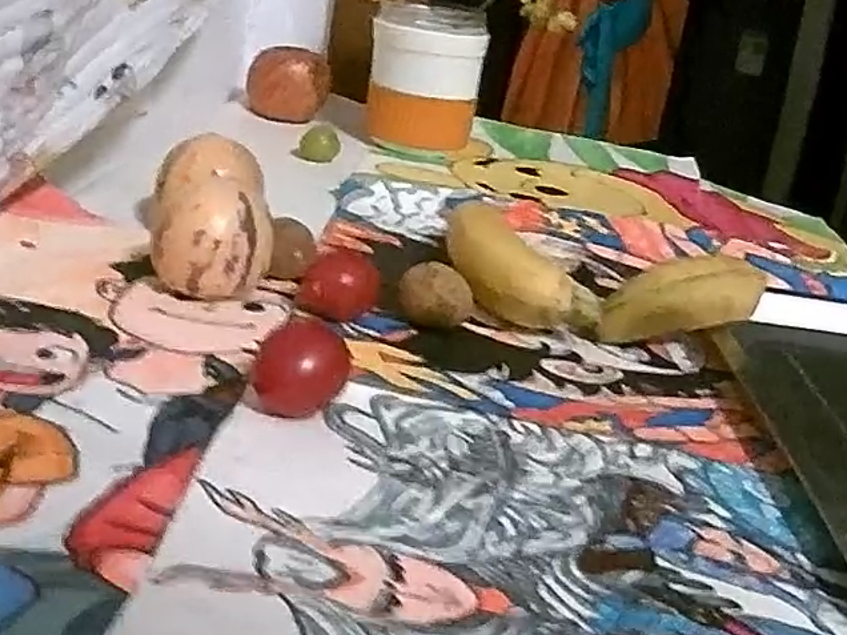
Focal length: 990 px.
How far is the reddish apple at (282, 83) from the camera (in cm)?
76.9
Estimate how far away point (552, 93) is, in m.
1.17
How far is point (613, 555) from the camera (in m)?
0.26
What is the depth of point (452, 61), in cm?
66.0
